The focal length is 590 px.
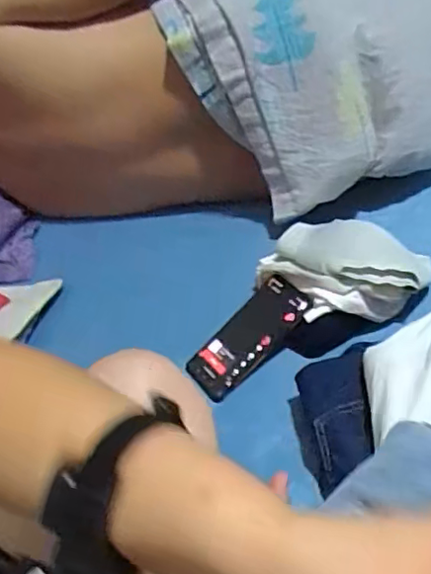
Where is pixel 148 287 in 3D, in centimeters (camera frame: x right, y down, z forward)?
(-10.5, 0.1, 94.8)

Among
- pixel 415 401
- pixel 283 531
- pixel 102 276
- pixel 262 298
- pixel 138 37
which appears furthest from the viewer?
pixel 102 276

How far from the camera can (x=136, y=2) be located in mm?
832

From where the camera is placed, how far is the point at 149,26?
0.84 metres

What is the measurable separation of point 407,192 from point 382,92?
0.17 m

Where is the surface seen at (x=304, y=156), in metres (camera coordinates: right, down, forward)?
(0.124, -0.178, 0.824)

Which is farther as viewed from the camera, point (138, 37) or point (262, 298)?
point (138, 37)

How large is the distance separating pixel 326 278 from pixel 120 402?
0.46 metres

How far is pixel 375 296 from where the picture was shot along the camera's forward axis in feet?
2.26

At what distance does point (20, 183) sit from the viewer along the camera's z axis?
3.555ft

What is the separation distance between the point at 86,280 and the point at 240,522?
793 mm

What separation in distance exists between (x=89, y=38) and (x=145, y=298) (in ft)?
1.24

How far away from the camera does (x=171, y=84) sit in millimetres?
879

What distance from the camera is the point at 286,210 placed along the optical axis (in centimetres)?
86.5

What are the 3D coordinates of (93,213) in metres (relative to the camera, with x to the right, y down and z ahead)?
(-0.216, -0.128, 1.082)

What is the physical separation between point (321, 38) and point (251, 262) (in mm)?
319

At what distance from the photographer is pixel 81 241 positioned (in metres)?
1.03

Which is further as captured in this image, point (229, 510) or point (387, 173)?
point (387, 173)

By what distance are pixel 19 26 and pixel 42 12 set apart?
0.04m

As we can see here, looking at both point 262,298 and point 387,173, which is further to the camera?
point 387,173

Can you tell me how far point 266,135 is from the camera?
32.79 inches

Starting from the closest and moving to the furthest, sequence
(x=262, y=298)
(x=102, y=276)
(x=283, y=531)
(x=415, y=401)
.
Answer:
(x=283, y=531) < (x=415, y=401) < (x=262, y=298) < (x=102, y=276)

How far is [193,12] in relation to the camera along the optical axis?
0.80 m
